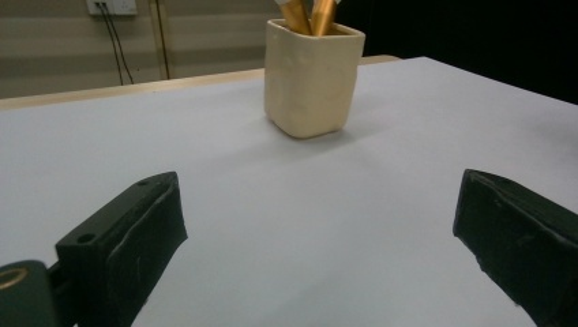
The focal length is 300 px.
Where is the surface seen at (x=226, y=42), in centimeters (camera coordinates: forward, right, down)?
(153.7, -32.5, -62.9)

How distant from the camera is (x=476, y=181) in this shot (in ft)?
0.274

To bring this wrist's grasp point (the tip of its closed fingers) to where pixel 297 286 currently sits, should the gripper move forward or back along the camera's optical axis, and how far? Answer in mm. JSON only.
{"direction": "forward", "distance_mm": 68}

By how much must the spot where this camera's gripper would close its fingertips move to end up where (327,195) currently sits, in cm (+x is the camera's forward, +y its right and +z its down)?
(14.1, 2.3, 2.0)

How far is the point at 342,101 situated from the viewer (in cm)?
31.8

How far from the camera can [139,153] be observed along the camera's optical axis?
282 mm

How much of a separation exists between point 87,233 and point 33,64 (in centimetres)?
144.6

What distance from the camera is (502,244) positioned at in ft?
0.245

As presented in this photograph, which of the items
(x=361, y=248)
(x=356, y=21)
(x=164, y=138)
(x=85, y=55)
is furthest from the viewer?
(x=356, y=21)

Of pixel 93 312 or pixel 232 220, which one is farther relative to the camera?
pixel 232 220

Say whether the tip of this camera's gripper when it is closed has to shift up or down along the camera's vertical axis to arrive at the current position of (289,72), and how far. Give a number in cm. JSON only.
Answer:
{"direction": "up", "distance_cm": 9.4}

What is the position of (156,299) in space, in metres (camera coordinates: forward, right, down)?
(0.168, -0.076, 0.078)

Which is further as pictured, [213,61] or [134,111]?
[213,61]

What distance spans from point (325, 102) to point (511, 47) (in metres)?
0.918

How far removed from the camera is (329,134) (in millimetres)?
344

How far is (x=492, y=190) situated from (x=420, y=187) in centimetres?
21.0

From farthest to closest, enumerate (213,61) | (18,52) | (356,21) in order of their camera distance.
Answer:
(213,61), (356,21), (18,52)

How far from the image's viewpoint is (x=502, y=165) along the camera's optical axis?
0.321 meters

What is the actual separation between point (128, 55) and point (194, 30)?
31.9 cm

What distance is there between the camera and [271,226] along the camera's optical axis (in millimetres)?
221

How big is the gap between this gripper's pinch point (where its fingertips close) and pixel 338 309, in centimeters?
10.0

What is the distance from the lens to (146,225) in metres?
0.072

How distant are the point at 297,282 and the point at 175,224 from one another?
0.393ft

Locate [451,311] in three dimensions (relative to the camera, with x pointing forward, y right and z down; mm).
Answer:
(178, 98, 90)

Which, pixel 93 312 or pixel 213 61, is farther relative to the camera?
pixel 213 61

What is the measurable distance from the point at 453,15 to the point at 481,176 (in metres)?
1.207

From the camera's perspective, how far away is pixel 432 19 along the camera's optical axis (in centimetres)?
110.8
